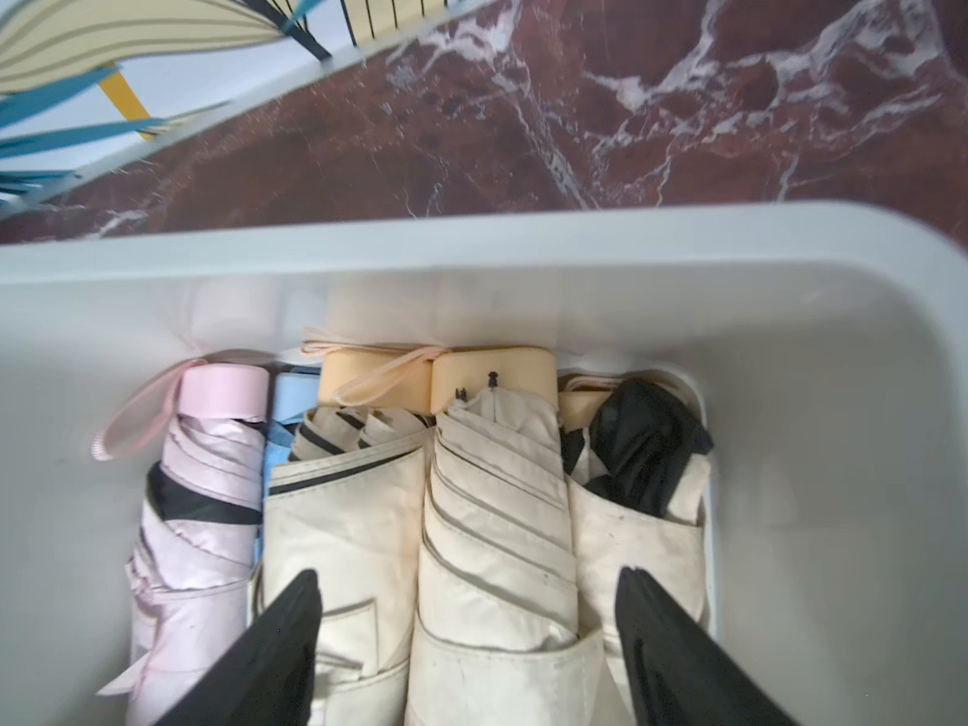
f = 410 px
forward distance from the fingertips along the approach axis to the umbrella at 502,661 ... 0.015 metres.
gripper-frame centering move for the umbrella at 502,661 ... Right by 0.010 metres / down by 0.053 metres.
